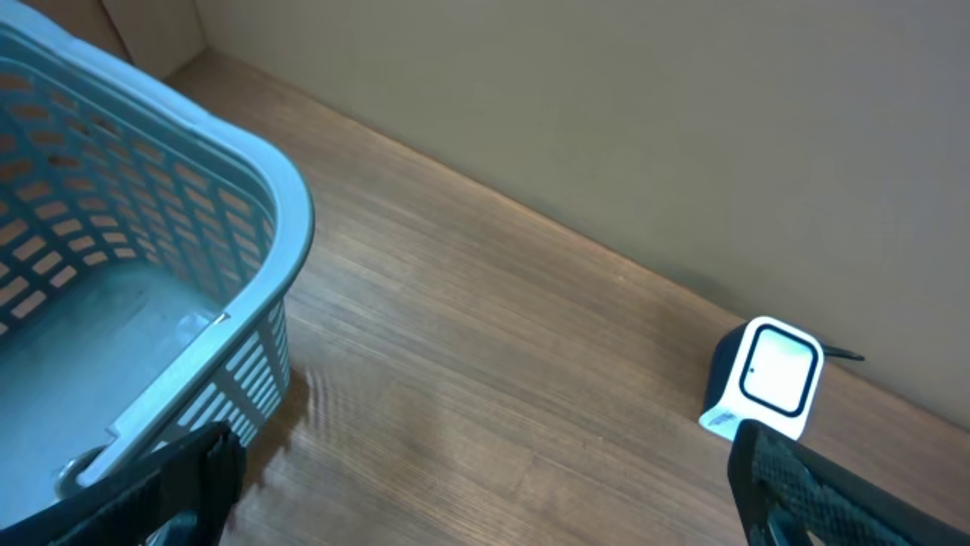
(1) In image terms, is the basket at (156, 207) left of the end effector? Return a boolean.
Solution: True
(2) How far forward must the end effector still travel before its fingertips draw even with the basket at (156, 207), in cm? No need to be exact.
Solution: About 29 cm.
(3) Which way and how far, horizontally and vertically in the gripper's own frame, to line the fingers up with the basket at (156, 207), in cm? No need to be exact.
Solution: 26 cm to the left, 5 cm down.
